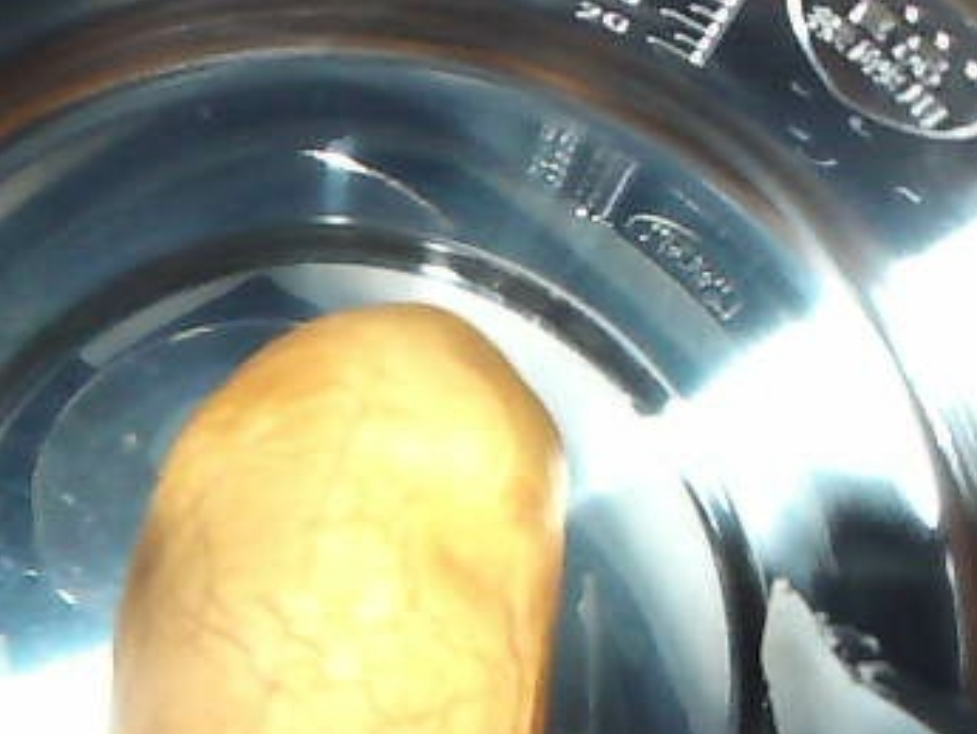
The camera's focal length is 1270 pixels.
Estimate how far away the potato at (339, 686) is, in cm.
13.7
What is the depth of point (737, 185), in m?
0.157
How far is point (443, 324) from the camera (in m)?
0.146
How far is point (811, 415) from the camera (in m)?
0.165
